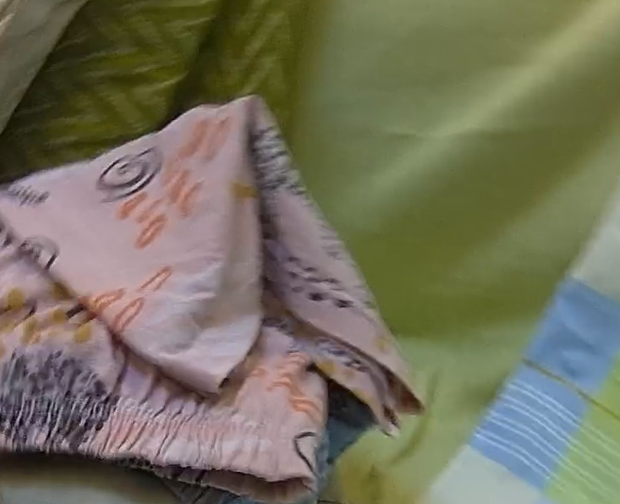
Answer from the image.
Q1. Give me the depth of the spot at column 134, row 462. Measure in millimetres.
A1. 217 millimetres.

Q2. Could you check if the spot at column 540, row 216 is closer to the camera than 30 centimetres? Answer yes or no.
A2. No.

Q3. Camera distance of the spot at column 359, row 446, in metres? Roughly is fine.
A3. 0.44 metres.

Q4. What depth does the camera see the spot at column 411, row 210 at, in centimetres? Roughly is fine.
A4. 57 centimetres.

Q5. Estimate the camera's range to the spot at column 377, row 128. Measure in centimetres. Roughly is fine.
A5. 59 centimetres.

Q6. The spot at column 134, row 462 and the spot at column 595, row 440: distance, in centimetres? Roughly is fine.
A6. 34 centimetres.

